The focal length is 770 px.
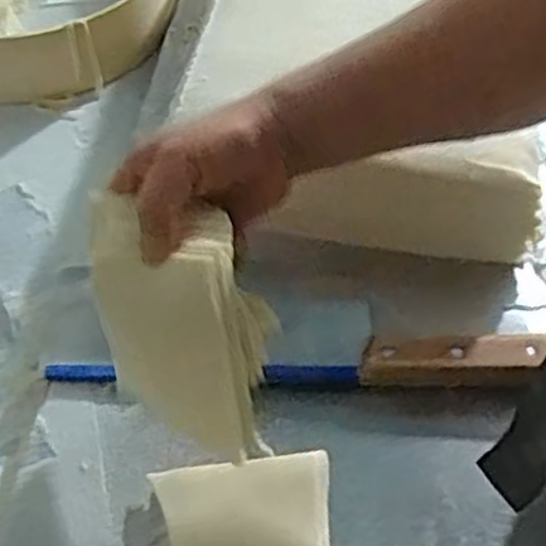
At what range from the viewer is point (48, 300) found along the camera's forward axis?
1.786 ft

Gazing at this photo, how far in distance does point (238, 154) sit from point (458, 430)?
22.5 centimetres

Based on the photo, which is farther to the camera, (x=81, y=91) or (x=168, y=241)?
(x=81, y=91)

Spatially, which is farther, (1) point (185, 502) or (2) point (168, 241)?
(1) point (185, 502)

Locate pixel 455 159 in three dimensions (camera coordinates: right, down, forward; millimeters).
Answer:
(116, -75, 504)

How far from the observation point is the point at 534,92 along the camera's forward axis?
416 mm

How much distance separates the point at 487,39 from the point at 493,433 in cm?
23.5

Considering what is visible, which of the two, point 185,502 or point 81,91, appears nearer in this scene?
point 185,502

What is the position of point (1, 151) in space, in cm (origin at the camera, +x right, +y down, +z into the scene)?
(-23.3, -10.3, 62.8)

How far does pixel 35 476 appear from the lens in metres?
0.465

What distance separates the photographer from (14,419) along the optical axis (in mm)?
498

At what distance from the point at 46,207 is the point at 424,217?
0.289m

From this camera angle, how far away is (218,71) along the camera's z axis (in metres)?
0.546

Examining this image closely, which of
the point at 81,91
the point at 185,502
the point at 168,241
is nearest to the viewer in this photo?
the point at 168,241

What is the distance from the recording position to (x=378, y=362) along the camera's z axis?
0.500m

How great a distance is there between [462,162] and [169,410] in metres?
0.246

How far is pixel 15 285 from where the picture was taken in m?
0.558

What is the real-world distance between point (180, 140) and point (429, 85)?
0.134 m

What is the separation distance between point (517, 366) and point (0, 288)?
35.5cm

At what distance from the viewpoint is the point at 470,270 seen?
0.574m

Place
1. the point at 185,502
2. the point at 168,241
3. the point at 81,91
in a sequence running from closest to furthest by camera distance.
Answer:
the point at 168,241 → the point at 185,502 → the point at 81,91

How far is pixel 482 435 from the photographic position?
496mm

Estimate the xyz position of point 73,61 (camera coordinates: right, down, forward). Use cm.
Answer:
(-17.6, -18.6, 64.2)
